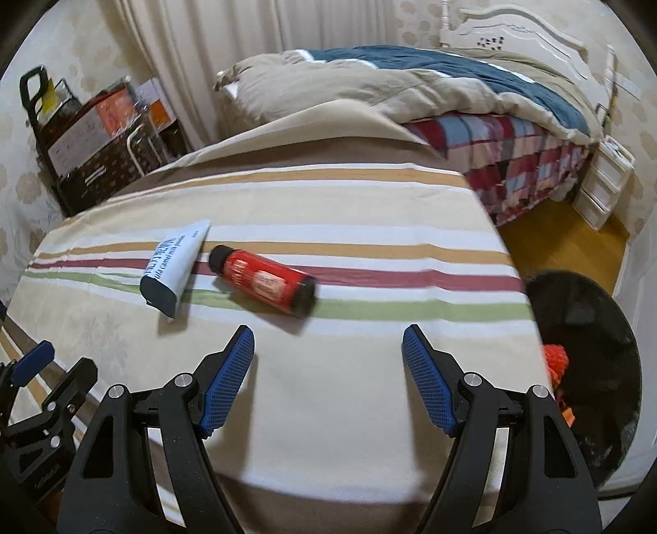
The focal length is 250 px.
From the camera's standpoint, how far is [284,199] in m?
0.200

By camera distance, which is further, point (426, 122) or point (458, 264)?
point (426, 122)

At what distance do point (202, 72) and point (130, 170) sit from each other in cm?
101.8

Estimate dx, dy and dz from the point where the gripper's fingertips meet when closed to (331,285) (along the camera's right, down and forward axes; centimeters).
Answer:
(0.0, -2.5, 1.6)

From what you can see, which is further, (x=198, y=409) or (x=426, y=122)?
(x=426, y=122)

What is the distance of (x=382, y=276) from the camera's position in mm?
145

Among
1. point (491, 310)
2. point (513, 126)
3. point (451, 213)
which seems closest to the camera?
point (491, 310)

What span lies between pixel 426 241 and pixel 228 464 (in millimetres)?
173

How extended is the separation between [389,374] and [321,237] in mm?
98

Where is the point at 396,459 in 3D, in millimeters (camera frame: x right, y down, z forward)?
(29, 84, 83)

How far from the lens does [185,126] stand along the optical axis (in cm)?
135.8

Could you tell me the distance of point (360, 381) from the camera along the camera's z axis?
0.109m

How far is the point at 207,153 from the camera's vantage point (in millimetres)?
255

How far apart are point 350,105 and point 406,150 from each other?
7.3cm

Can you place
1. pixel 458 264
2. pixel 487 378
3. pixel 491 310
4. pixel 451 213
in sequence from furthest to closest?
pixel 451 213
pixel 458 264
pixel 491 310
pixel 487 378

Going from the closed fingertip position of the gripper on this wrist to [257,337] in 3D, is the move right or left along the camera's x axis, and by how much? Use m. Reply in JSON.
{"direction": "left", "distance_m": 0.040}

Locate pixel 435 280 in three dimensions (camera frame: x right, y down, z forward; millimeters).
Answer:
(61, 9, 138)

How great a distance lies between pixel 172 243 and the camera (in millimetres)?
150

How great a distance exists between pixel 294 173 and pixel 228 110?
1.481m

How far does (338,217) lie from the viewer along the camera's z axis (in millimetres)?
180

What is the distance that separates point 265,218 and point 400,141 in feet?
0.494

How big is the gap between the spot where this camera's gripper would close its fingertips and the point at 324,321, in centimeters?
0.8

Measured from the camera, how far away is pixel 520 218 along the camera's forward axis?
40.05 inches

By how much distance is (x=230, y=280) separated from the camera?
13.7 centimetres

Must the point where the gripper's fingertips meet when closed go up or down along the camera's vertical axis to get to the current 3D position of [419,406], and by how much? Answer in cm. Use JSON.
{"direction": "down", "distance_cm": 2.8}

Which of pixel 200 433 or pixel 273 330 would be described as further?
pixel 273 330

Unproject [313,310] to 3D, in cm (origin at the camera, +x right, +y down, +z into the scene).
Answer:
(-0.9, 2.5, 13.6)
